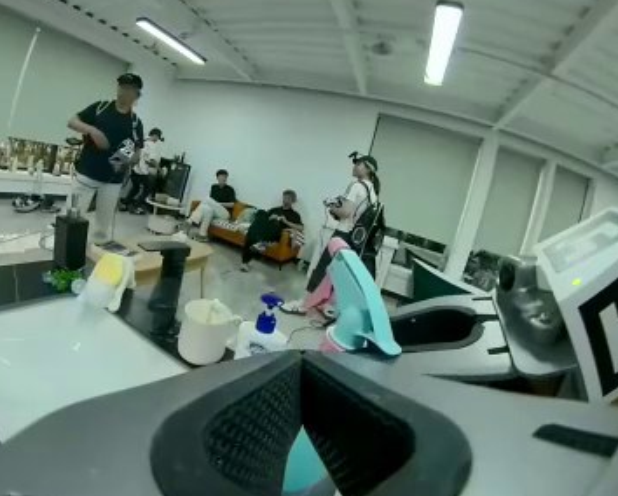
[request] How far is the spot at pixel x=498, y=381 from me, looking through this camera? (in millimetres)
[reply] 108
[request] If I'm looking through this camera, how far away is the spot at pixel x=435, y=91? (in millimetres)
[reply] 2999
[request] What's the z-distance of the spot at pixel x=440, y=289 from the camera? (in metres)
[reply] 2.840
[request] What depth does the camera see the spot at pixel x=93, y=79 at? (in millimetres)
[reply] 2921
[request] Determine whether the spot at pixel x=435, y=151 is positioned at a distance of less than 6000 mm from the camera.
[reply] yep
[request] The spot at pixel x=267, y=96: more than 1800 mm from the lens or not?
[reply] yep
